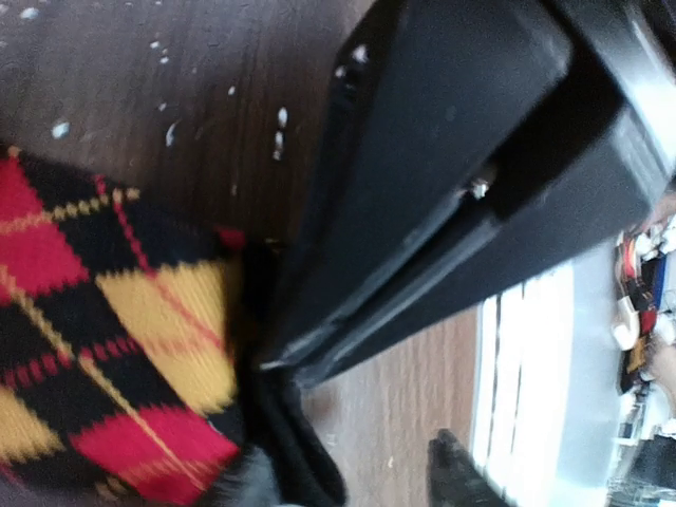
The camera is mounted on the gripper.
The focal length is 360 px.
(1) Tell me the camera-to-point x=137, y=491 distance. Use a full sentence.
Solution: Along the camera's viewing axis, point x=137, y=491 is 2.7 in out.
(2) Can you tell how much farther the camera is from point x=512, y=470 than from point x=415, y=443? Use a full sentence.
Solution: The depth of point x=512, y=470 exceeds that of point x=415, y=443 by 2.1 in.
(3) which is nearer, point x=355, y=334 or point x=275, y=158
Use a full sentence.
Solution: Comparing how far point x=355, y=334 and point x=275, y=158 are from the camera, the nearer is point x=355, y=334.
